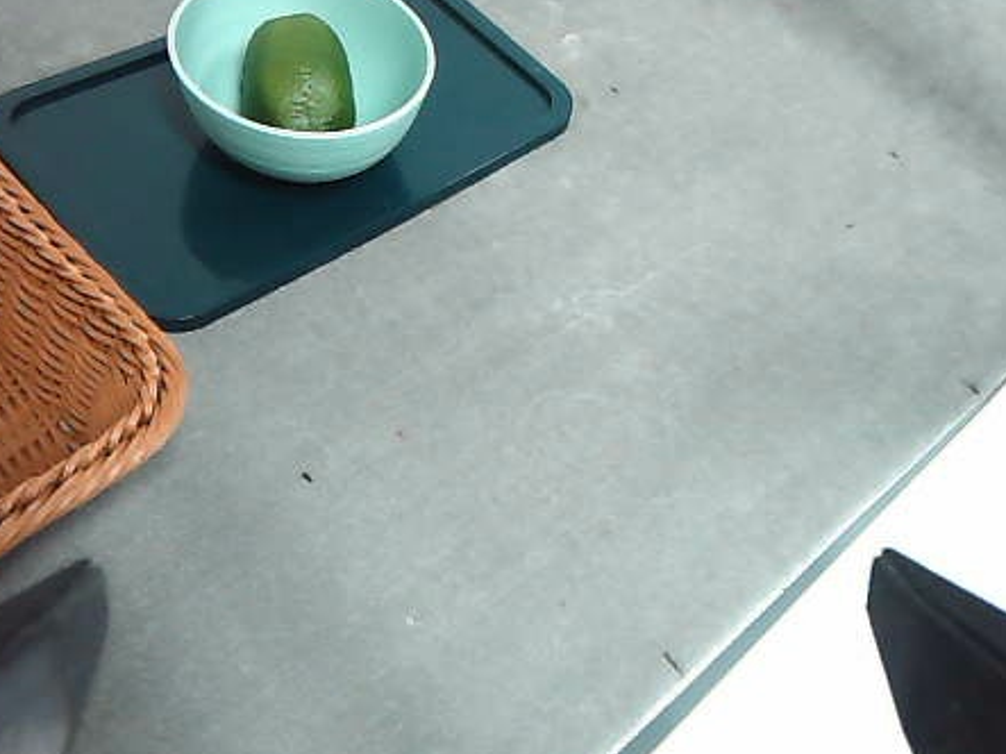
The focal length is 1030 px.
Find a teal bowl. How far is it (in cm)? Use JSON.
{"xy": [214, 21], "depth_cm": 49.7}
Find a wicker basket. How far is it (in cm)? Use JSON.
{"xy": [28, 384], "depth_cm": 40.3}
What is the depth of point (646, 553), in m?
0.41
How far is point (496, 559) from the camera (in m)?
0.40
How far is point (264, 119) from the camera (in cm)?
48.3
